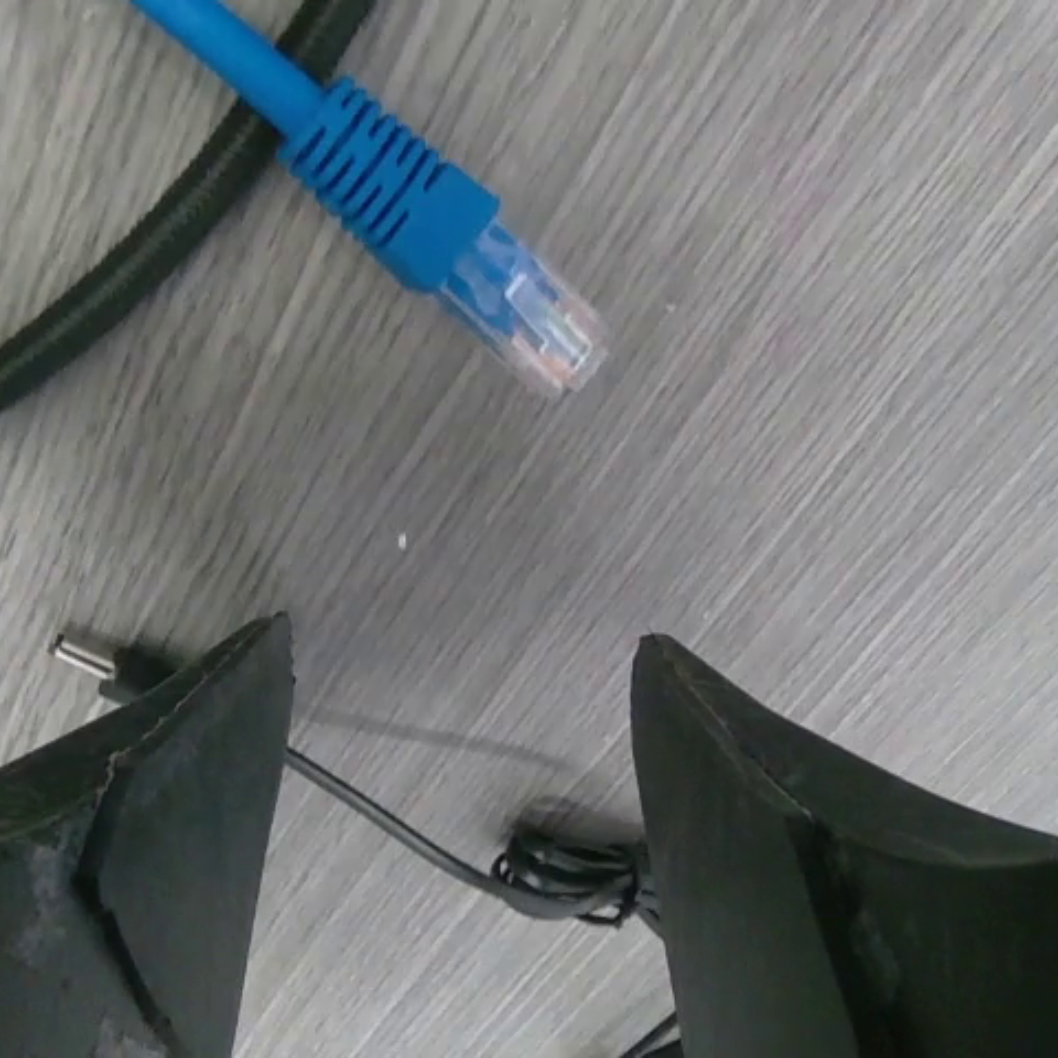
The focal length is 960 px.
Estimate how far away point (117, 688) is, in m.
0.15
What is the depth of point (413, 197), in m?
0.10
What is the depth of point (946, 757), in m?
0.24
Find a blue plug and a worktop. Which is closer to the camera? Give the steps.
Blue plug: pixel (446, 221), depth ≈ 10.4 cm
Worktop: pixel (966, 331), depth ≈ 15.8 cm
Comparison: 10.4 < 15.8
Answer: blue plug
